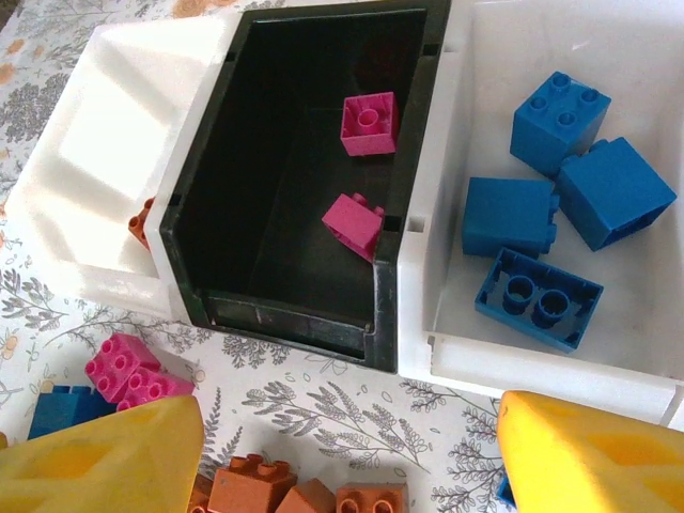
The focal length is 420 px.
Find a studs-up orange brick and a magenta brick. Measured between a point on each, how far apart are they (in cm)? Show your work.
Studs-up orange brick: at (252, 485), depth: about 19.8 cm
Magenta brick: at (369, 133), depth: about 25.8 cm
Difference in the image plane: about 19.5 cm
Depth difference = 25.8 - 19.8 = 6.0 cm
Total distance = sqrt(difference in the image plane^2 + depth difference^2) = sqrt(19.5^2 + 6.0^2) = 20.4 cm
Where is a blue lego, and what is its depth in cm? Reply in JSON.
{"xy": [557, 123], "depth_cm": 20.1}
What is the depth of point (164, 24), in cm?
26.1
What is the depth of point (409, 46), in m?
0.225
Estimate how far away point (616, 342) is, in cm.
19.8
